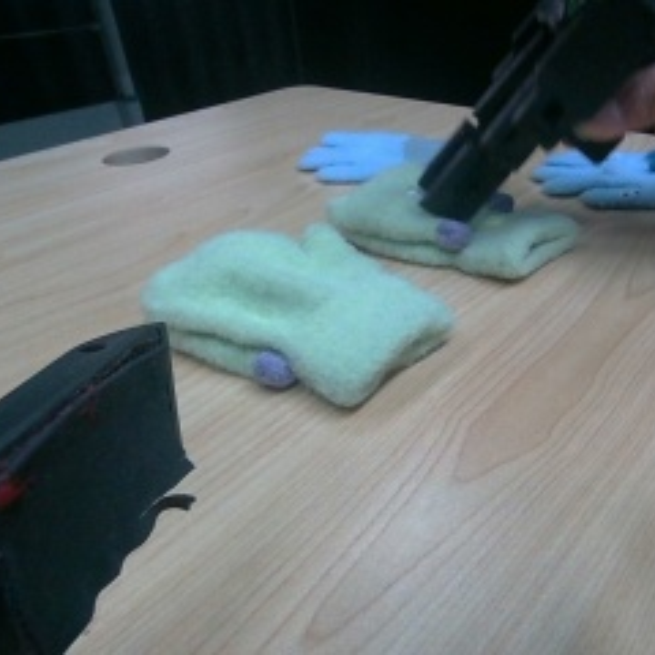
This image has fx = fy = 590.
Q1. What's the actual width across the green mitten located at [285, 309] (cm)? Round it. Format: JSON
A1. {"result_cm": 10}

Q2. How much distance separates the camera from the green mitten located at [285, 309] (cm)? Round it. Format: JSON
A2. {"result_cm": 22}

